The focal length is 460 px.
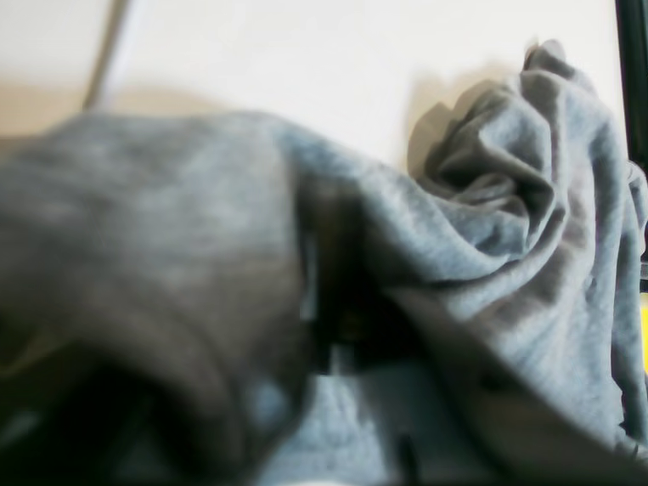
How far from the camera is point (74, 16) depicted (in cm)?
8.6

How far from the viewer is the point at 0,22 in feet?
0.251

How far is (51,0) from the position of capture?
3.24 inches

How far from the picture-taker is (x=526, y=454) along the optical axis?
0.054m
